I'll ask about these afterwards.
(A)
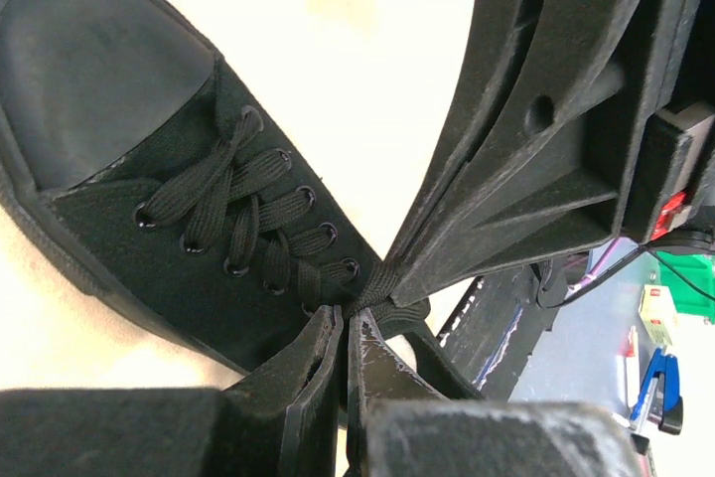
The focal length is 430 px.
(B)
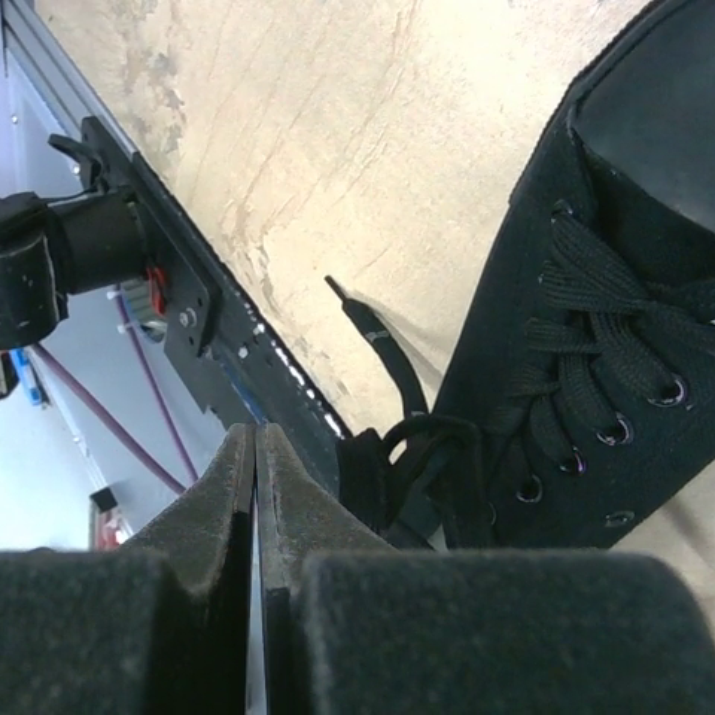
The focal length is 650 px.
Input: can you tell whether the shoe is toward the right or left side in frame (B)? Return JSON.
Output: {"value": "right"}
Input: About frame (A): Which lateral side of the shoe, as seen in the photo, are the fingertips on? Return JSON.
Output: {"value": "right"}
